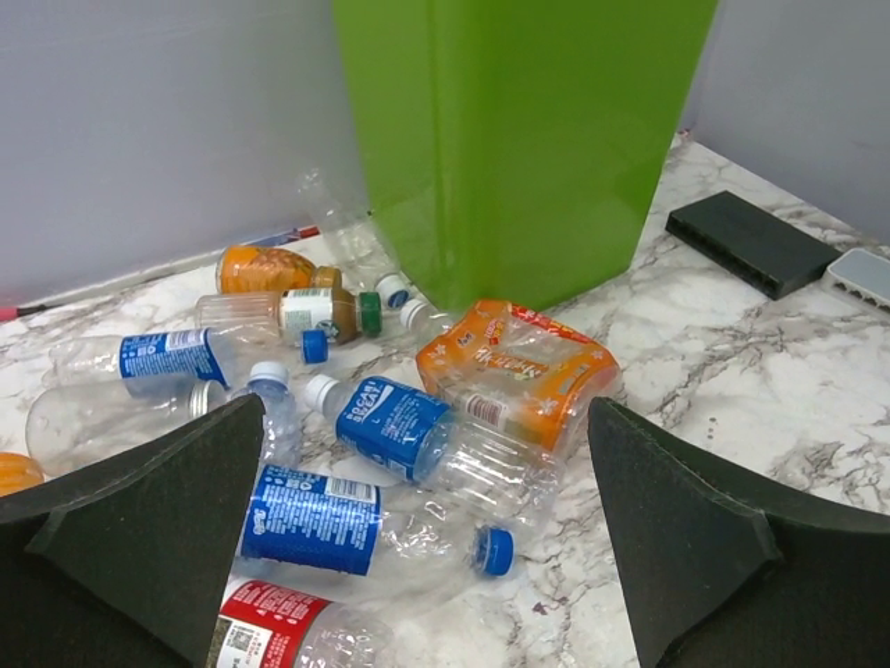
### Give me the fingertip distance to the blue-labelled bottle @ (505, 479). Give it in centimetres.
Approximately 29.3 cm

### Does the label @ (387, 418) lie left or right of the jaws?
Left

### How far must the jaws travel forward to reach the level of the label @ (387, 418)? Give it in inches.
Approximately 5.2 in

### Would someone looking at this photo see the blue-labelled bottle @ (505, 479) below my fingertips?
Yes

